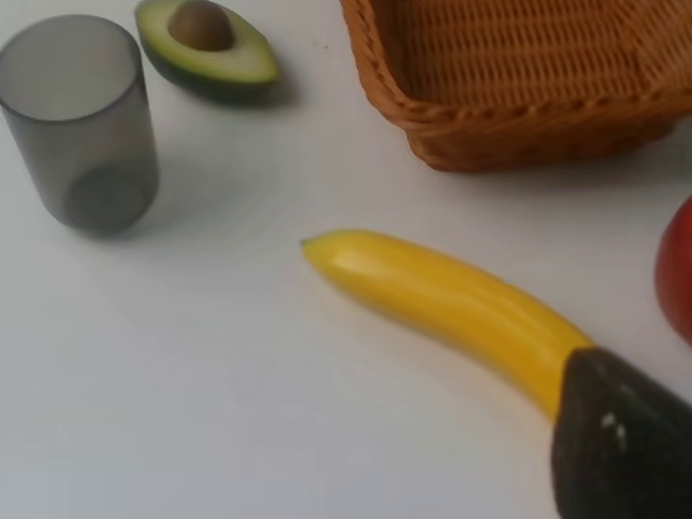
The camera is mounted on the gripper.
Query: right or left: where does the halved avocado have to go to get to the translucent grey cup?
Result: Left.
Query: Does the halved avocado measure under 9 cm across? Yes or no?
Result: Yes.
